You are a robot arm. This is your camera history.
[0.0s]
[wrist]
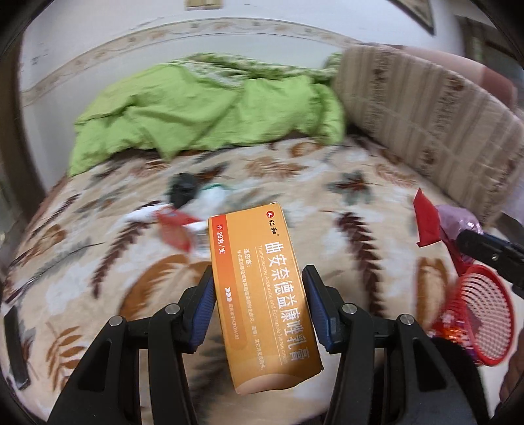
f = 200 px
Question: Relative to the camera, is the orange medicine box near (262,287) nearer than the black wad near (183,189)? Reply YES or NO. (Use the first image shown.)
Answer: YES

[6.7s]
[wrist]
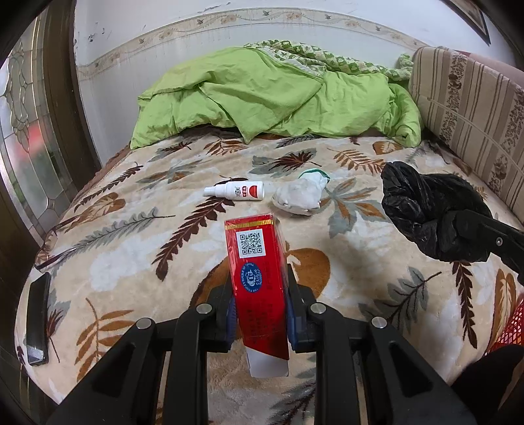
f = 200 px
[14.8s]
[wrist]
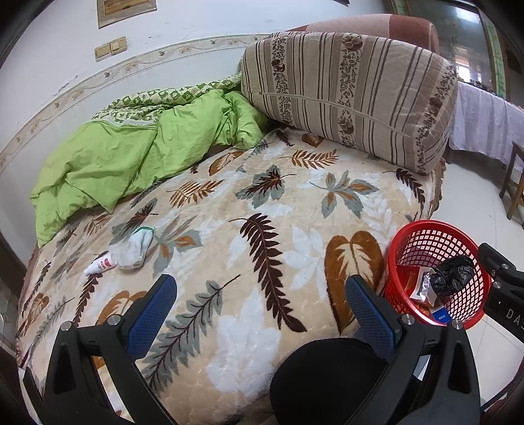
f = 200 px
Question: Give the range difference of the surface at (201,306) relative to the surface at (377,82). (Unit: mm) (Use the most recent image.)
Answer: -99 mm

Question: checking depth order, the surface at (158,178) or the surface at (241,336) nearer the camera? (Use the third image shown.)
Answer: the surface at (241,336)

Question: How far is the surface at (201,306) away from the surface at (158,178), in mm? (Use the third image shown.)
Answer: 550 mm

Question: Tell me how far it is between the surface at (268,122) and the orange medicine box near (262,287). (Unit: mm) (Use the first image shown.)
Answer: 639 mm

